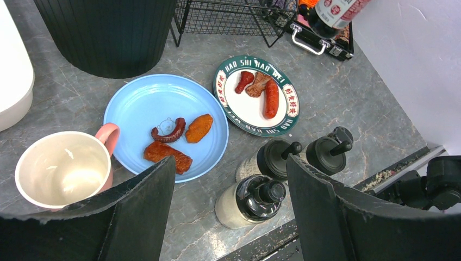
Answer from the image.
> If a wiper moved leftward across the whole photo, which would it pass later, the pink-handled mug or the shaker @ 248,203?
The pink-handled mug
> If the shaker were nudged slightly to the right from the camera's view, would the shaker and the pink handle end up closer together or further apart?
Further apart
> Does the pink-handled mug come after or before the image centre in a right-to-left scan?
After
> If the gripper is at the image centre, which way, left or right, must it move in the image to get away from the blue plate @ 159,98?
Right
